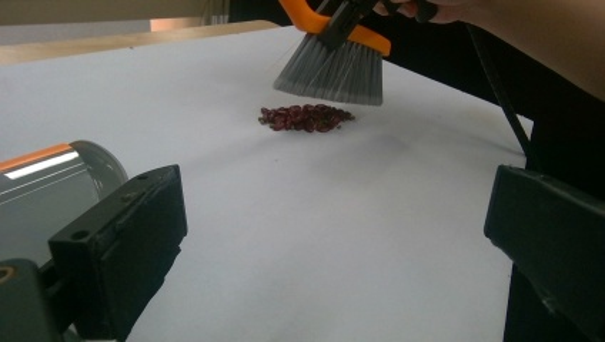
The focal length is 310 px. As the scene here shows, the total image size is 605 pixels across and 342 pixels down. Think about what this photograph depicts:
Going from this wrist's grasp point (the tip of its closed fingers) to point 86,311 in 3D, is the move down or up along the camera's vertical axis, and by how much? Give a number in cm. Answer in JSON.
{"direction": "down", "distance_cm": 2.5}

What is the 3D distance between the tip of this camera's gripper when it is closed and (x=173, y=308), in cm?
12.2

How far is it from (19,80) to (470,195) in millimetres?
466

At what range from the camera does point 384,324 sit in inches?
7.32

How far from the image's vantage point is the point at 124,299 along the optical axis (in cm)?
6.2

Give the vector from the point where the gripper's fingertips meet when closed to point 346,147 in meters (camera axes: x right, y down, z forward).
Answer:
(0.037, -0.027, 0.222)

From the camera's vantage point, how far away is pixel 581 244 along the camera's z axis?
6.6 centimetres

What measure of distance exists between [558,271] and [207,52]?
49.1cm

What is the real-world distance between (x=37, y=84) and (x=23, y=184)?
16.1 cm

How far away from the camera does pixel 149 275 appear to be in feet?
0.232

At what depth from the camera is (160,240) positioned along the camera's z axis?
0.247ft

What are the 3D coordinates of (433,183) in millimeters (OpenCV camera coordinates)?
(133, 12, 316)

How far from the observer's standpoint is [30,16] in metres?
1.166

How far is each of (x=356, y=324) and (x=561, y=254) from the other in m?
0.137

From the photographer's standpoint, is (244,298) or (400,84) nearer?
(244,298)

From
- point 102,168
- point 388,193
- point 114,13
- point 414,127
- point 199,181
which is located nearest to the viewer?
point 102,168

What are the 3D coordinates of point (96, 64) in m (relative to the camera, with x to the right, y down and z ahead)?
(-0.245, -0.126, 0.364)

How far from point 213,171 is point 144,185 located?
189mm

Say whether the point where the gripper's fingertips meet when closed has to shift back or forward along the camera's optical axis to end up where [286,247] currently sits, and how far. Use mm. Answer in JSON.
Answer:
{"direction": "forward", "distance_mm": 104}

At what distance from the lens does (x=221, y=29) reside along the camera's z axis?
598 mm

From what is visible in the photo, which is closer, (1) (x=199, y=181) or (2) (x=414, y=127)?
(1) (x=199, y=181)

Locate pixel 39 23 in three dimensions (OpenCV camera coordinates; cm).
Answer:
(-102.2, -57.4, 119.5)

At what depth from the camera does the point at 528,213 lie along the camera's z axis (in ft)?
0.256

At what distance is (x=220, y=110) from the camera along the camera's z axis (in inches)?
13.37

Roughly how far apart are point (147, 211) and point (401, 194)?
10.04 inches

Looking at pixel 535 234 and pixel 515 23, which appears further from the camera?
pixel 515 23

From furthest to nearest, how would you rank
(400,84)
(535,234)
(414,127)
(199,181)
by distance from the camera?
1. (400,84)
2. (414,127)
3. (199,181)
4. (535,234)
